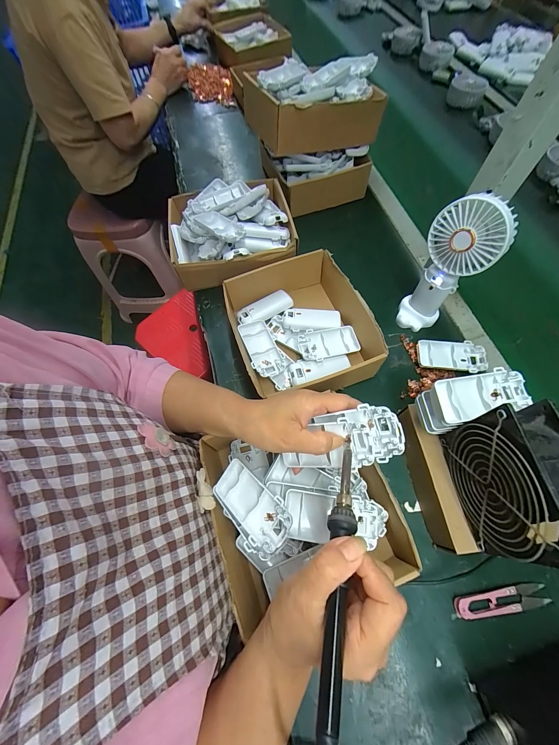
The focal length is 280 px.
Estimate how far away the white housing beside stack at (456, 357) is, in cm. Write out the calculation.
Opposite edges: (417, 356), (486, 358)
True span ≈ 10.5 cm
Span in the image = √((486 − 417)² + (358 − 356)²) = 69 px
Distance = focal length × true span / span in the image = 280 × 10.5 / 69 = 42.6 cm
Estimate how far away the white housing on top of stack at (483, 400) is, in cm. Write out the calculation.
Opposite edges: (439, 405), (525, 382)
True span ≈ 9.4 cm
Span in the image = √((525 − 439)² + (405 − 382)²) = 89 px
Distance = focal length × true span / span in the image = 280 × 9.4 / 89 = 29.6 cm
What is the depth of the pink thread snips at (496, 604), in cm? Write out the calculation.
Opposite edges: (456, 616), (550, 599)
True span ≈ 10.4 cm
Span in the image = √((550 − 456)² + (616 − 599)²) = 96 px
Distance = focal length × true span / span in the image = 280 × 10.4 / 96 = 30.3 cm
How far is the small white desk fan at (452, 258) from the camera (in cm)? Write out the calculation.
Opposite edges: (396, 323), (512, 207)
True span ≈ 22.6 cm
Span in the image = √((512 − 396)² + (323 − 207)²) = 164 px
Distance = focal length × true span / span in the image = 280 × 22.6 / 164 = 38.6 cm
